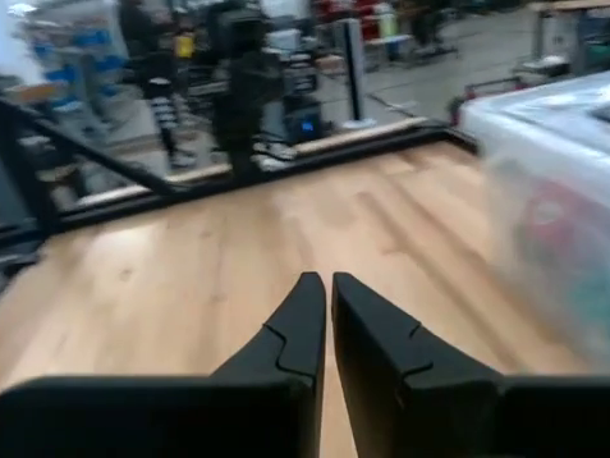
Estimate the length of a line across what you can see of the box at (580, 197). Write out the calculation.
Real size: about 21.6 cm
Opposite edges: (580, 78), (580, 347)
Size in the image = 347 - 78 = 269 px
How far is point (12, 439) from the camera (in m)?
0.035
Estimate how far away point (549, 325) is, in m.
0.322
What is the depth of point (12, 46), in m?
3.720
